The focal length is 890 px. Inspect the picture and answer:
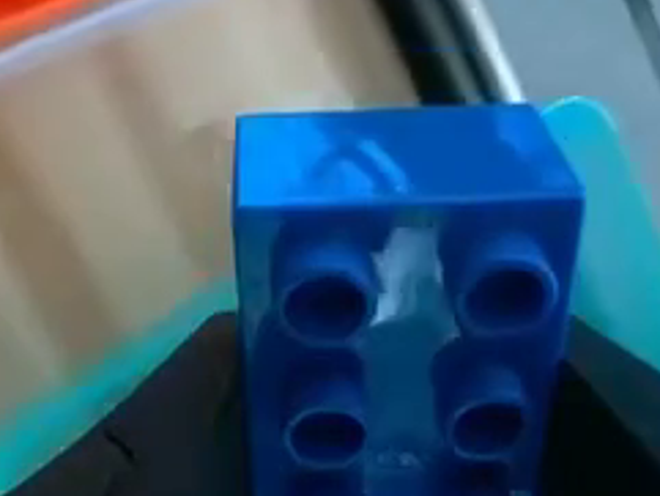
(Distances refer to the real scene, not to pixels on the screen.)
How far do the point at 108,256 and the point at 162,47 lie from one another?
6.1 centimetres

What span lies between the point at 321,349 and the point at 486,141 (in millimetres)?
25

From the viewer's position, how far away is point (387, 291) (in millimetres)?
81

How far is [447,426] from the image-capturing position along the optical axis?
0.09 metres

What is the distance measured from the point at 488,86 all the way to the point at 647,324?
8.9 centimetres

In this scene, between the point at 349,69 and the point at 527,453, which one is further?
the point at 349,69

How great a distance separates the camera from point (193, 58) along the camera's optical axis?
0.25 m

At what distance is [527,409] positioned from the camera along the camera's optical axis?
0.09 m

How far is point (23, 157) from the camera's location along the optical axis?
22.4 centimetres

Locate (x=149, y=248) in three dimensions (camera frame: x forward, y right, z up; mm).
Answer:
(240, -49, 0)

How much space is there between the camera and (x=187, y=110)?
25.0cm

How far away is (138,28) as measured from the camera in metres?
0.24

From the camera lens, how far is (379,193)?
0.253ft

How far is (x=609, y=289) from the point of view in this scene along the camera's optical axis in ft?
0.90

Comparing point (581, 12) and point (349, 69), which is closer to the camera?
point (349, 69)

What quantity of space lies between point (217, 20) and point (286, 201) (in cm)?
19.4

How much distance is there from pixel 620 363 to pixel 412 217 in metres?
0.03

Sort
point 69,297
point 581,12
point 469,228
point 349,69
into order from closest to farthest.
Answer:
point 469,228
point 69,297
point 349,69
point 581,12

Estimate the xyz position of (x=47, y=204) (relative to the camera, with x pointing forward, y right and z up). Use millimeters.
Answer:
(226, -73, 11)

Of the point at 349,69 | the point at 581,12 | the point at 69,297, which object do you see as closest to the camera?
the point at 69,297

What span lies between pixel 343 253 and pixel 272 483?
0.098ft

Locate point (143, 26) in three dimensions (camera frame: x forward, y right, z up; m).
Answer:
(0.245, -0.053, 0.063)

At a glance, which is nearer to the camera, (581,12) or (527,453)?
(527,453)
